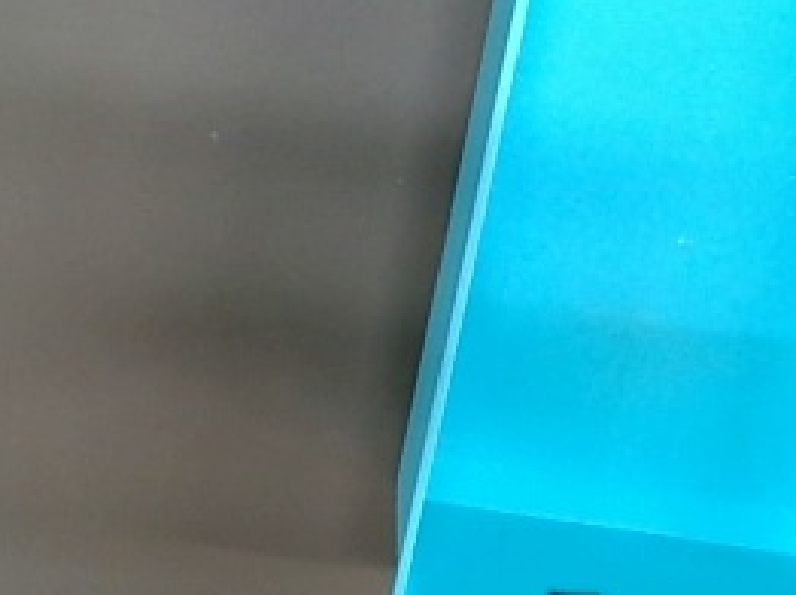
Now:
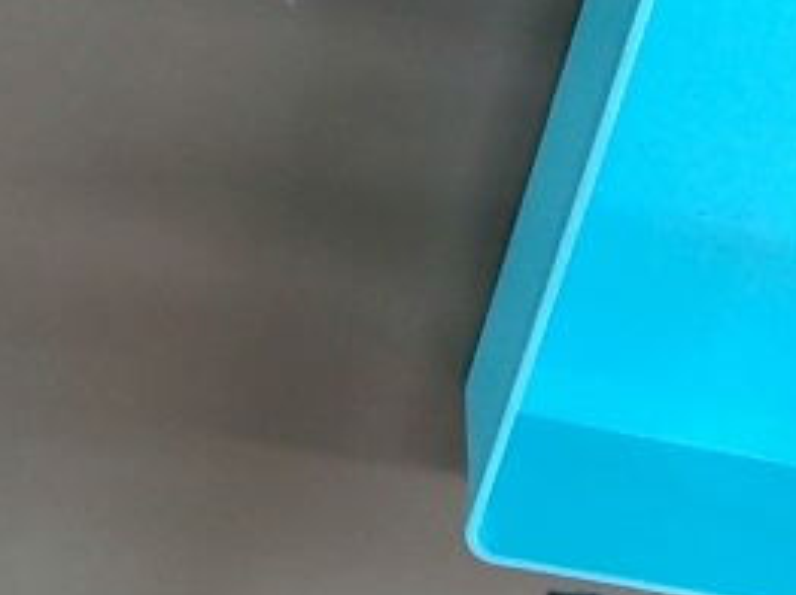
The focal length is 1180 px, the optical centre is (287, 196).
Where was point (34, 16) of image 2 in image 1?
out of view
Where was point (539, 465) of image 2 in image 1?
[464, 548]
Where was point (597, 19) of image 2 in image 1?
[474, 135]
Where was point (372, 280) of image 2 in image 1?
[303, 385]
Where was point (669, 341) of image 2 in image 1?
[578, 428]
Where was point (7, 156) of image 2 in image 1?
out of view
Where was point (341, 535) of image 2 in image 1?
out of view
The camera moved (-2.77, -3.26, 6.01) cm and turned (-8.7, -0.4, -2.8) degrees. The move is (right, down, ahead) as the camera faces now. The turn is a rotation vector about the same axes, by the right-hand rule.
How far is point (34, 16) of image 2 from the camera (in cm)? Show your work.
In image 1: out of view, so can't triangulate
Depth by eye ≈ 47.9 cm
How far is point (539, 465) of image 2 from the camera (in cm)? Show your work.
In image 1: (464, 548)
Lens distortion: small
With the camera's turn undone = (464, 548) rotated by (8.7, 0.4, 2.8) degrees = (454, 368)
Disparity in y = 368 - 465 = -97 px
Pixels from centre = 368 - 196 = 172 px
Depth = (focal length × move down - pixels from centre × move ahead) / disparity = (1180 × (-3.26) - 172 × 6.01) / (-97) = (-3846.8 - 1033.72) / (-97) = -4880.52 / (-97) = 50.3 cm
